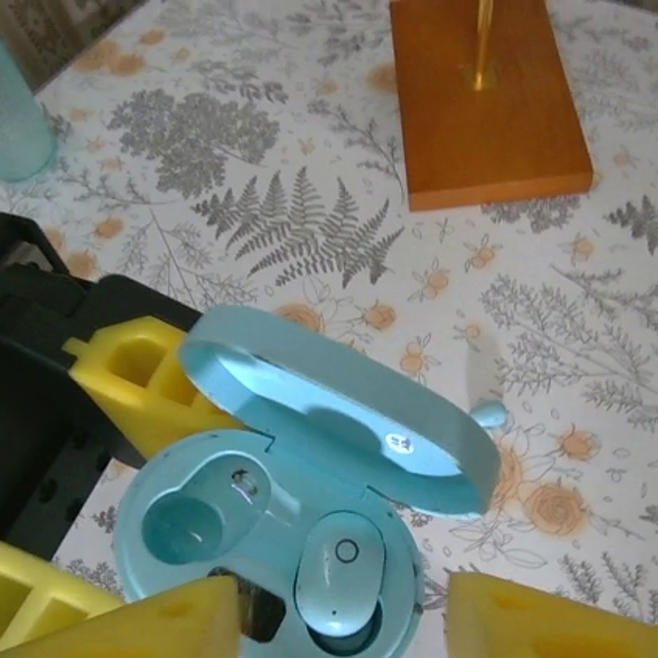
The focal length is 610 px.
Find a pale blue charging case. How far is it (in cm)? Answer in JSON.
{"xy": [350, 436], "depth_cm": 12.3}
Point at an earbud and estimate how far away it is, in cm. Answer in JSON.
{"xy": [339, 571], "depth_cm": 10.8}
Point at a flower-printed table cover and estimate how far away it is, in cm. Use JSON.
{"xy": [229, 170], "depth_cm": 46.4}
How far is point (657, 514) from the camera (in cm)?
31.1
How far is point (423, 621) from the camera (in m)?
0.305
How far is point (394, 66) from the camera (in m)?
0.490
